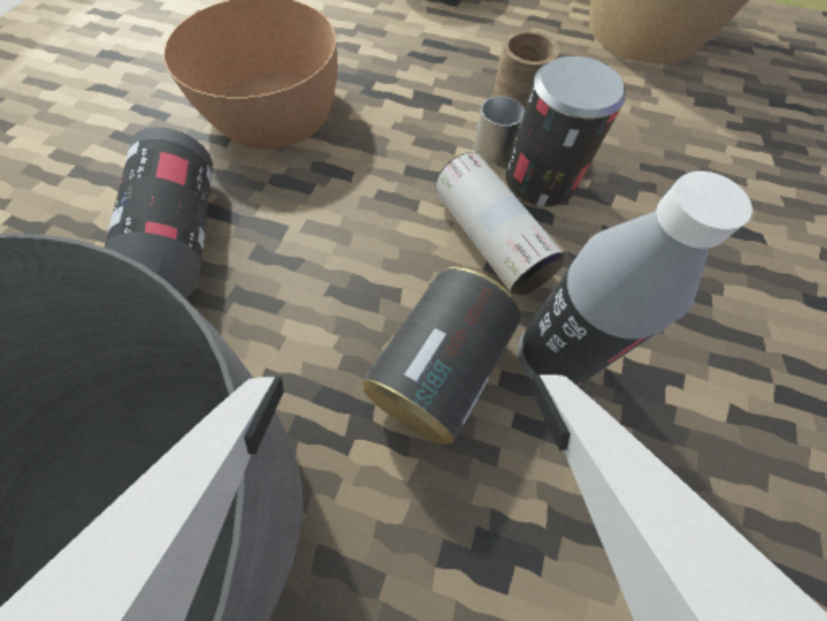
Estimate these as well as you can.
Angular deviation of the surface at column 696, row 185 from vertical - 90 degrees
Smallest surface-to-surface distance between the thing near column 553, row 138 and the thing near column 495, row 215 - 2.4 cm
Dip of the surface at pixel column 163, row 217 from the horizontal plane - 35 degrees
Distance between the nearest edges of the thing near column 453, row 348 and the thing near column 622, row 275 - 0.9 cm
